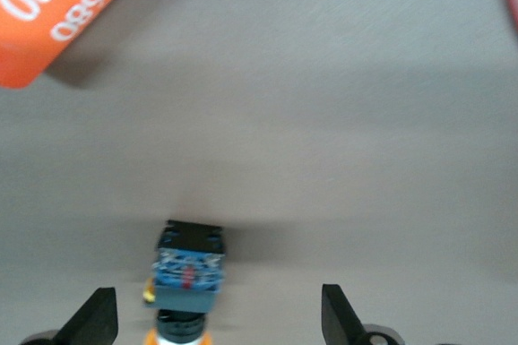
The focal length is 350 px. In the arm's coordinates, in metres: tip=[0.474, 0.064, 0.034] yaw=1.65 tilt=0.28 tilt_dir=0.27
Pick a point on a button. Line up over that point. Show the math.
Button: at (186, 279)
Where the gripper would land: (221, 268)
Offset right in the picture ≈ -0.018 m
Offset up in the picture ≈ -0.006 m
Picture right, in the arm's axes = (cos(yaw), sin(yaw)) = (cos(1.65), sin(1.65)) = (-0.079, 0.997)
Picture up, in the arm's axes = (-sin(yaw), cos(yaw)) = (-0.997, -0.079)
Move = offset right × picture right + offset up × picture up = -0.018 × (-0.079, 0.997) + (-0.006) × (-0.997, -0.079) = (0.007, -0.017) m
New position = tip + move = (0.474, 0.064) + (0.007, -0.017) = (0.481, 0.047) m
Distance to move = √(0.007² + (-0.017)²) = 0.018 m
Lined up before moving (within 0.02 m)? 0.018 < 0.02, so yes
